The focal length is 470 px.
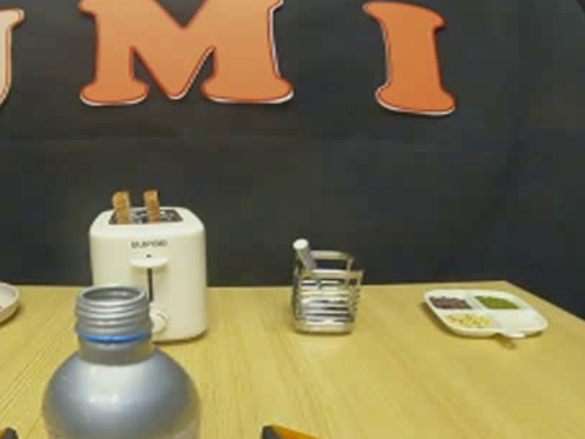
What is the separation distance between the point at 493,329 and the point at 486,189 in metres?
0.426

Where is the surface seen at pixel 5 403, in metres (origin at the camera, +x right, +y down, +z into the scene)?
(-0.274, 0.212, 0.362)

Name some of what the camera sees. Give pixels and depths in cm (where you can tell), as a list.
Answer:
- wooden table (490, 400): 43.9 cm
- wire rack (327, 292)
- white toaster (149, 270): 55.7 cm
- small divided dish (486, 312): 67.7 cm
- silver bottle (123, 426): 16.8 cm

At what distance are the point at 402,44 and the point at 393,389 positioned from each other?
75.0 centimetres

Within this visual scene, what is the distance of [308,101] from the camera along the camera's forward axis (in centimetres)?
87.9

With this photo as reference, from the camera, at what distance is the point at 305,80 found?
873mm

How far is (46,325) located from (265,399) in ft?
1.179

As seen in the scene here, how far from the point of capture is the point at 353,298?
24.69 inches

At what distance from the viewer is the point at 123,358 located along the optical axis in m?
0.182

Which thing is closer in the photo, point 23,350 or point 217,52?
point 23,350

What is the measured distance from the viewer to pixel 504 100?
0.919 meters

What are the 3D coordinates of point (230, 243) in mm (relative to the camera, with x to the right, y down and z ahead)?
(-120, 53, 895)

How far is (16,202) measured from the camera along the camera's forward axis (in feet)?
2.720

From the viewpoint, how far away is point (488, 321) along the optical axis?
0.645 metres

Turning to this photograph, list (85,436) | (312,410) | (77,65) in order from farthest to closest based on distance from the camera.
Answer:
(77,65)
(312,410)
(85,436)

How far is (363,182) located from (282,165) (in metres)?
0.164

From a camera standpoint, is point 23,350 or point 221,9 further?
point 221,9

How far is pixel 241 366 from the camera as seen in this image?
513 millimetres
